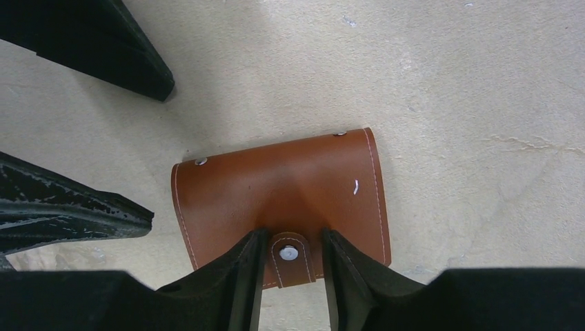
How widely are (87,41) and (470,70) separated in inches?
7.01

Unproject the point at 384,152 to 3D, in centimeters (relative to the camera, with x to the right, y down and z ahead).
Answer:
(4.8, -0.9, 16.7)

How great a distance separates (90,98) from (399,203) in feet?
0.589

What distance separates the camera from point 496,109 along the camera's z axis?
16.1 cm

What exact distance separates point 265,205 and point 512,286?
12.3 cm

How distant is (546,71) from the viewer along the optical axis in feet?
0.509

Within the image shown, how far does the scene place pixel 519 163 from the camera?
170 mm

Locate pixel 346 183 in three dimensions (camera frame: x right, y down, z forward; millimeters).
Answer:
(24, 7, 148)

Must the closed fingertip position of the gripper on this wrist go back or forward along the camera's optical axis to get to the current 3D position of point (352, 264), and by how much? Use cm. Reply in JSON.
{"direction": "back", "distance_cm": 5.5}

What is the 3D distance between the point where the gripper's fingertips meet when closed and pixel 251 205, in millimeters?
27

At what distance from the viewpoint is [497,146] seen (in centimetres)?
16.7

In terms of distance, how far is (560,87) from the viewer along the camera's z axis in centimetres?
15.8

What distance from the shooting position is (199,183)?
0.147 m

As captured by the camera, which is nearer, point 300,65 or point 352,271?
point 352,271

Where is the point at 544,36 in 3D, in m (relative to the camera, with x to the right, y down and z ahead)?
(0.126, -0.067, 0.150)

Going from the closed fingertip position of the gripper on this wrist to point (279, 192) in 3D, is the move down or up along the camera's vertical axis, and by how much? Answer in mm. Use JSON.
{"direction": "up", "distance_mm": 25}

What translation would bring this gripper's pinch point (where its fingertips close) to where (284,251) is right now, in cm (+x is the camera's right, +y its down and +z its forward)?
(-0.4, 0.5, 0.3)

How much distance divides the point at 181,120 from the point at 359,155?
95 mm

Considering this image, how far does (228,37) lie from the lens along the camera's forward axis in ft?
0.486

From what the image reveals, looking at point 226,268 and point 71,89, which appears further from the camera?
point 71,89

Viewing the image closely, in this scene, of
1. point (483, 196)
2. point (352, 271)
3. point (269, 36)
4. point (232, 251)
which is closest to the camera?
point (352, 271)

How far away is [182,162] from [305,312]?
0.125 metres

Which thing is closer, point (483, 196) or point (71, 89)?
point (71, 89)

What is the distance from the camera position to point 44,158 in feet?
0.539

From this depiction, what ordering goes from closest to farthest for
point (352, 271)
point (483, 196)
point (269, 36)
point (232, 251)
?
point (352, 271)
point (232, 251)
point (269, 36)
point (483, 196)

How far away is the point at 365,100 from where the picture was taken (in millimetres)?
158

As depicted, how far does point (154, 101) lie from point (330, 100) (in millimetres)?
92
